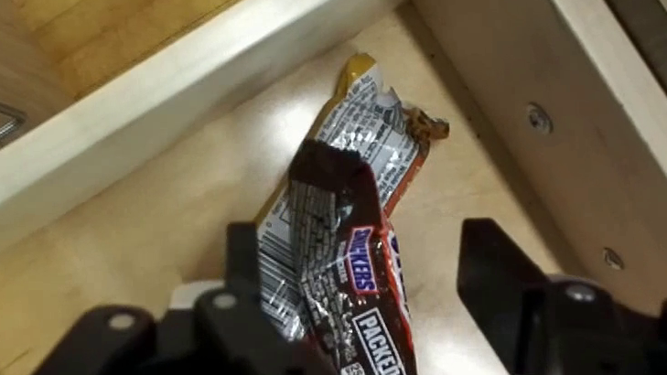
Let me check the distance from point (x=242, y=29) to the pulled-out wooden drawer @ (x=197, y=85). In cm, please. Return JSON. Answer: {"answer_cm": 2.0}
I'm wondering how far point (x=319, y=233) is from point (x=74, y=288). In cm, please. Return JSON. Answer: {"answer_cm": 10.8}
Checking: how far is the pulled-out wooden drawer @ (x=197, y=85) from my camera right now in cm? Return JSON. Answer: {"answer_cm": 18.6}
Please identify which of point (x=613, y=74) and point (x=415, y=239) is nearest the camera. Return JSON. Answer: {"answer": "point (x=613, y=74)"}
What distance separates point (x=258, y=71) from point (x=613, y=74) in cm? Return JSON. Answer: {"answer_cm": 10.6}
How far is point (x=4, y=188) from point (x=415, y=239) in cm? Return JSON. Answer: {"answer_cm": 16.3}
